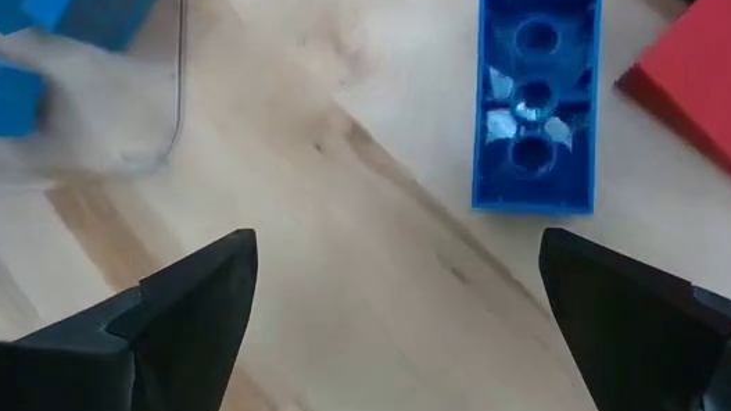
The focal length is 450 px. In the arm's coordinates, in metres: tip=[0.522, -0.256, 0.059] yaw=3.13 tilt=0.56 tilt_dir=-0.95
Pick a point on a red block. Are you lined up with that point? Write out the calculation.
Red block: at (723, 79)
Going straight down, the gripper lands at: (434, 237)
Offset right in the picture: about 0.078 m
Offset up in the picture: about 0.042 m
Picture right, in the arm's axes = (cos(yaw), sin(yaw)) = (cos(3.13), sin(3.13)) = (-1.000, 0.012)
Picture up, in the arm's axes = (-sin(yaw), cos(yaw)) = (-0.012, -1.000)
Move = offset right * picture right + offset up * picture up = 0.078 * (-1.000, 0.012) + 0.042 * (-0.012, -1.000) = (-0.079, -0.041) m
New position = tip + move = (0.522, -0.256) + (-0.079, -0.041) = (0.443, -0.297) m
Distance to move = sqrt((-0.079)^2 + (-0.041)^2) = 0.089 m
Lined up (within 0.02 m)? 0.089 >= 0.02, so no
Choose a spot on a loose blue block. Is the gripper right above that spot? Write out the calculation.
Loose blue block: at (538, 96)
Going straight down, the gripper lands at: (434, 237)
Offset right in the picture: about 0.034 m
Offset up in the picture: about 0.040 m
Picture right, in the arm's axes = (cos(yaw), sin(yaw)) = (cos(3.13), sin(3.13)) = (-1.000, 0.012)
Picture up, in the arm's axes = (-sin(yaw), cos(yaw)) = (-0.012, -1.000)
Move = offset right * picture right + offset up * picture up = 0.034 * (-1.000, 0.012) + 0.040 * (-0.012, -1.000) = (-0.034, -0.040) m
New position = tip + move = (0.522, -0.256) + (-0.034, -0.040) = (0.488, -0.296) m
Distance to move = sqrt((-0.034)^2 + (-0.040)^2) = 0.052 m
Lined up (within 0.02 m)? 0.052 >= 0.02, so no
